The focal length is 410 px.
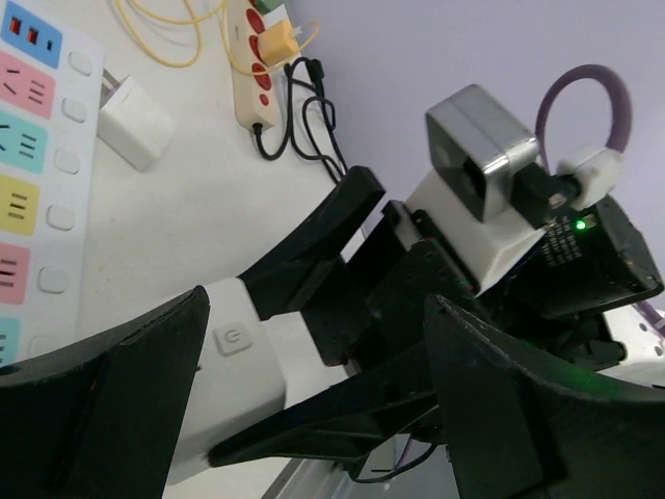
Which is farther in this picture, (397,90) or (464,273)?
(397,90)

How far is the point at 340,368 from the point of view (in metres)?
0.564

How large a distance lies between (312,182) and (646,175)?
0.505 metres

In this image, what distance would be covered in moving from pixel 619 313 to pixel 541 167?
22.1 cm

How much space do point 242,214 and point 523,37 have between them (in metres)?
0.528

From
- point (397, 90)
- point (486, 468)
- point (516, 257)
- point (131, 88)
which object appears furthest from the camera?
point (397, 90)

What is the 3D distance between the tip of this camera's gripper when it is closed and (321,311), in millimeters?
80

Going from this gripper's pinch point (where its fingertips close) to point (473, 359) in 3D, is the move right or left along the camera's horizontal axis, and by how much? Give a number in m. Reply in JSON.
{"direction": "right", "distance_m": 0.040}

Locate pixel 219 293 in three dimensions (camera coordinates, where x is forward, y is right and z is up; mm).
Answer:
(175, -48, -18)

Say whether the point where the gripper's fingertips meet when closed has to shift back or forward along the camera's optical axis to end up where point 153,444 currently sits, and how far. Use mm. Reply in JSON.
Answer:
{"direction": "back", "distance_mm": 43}

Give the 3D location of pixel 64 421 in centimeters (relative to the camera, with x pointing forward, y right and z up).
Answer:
(7.1, -4.7, -3.0)

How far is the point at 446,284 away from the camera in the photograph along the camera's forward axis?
17.4 cm

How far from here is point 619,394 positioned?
0.061 m

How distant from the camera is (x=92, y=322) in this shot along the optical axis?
0.290 meters

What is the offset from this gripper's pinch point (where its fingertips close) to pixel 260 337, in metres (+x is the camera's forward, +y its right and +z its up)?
(0.016, -0.023, -0.017)

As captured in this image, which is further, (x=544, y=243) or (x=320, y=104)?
(x=320, y=104)

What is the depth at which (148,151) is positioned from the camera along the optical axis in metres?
0.337

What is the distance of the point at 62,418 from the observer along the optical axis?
0.232ft

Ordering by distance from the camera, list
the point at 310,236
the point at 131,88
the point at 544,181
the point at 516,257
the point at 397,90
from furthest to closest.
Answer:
the point at 397,90 → the point at 131,88 → the point at 310,236 → the point at 516,257 → the point at 544,181

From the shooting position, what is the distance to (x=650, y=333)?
0.303m

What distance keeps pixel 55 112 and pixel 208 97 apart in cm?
21.7

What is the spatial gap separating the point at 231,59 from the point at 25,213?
361mm

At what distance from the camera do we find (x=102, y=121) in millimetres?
315

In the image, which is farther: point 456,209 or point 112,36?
point 112,36

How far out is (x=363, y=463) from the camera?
0.530 m

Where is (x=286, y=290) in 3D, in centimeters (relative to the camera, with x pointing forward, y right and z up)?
(21.6, -2.4, -2.0)

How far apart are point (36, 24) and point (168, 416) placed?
0.303m
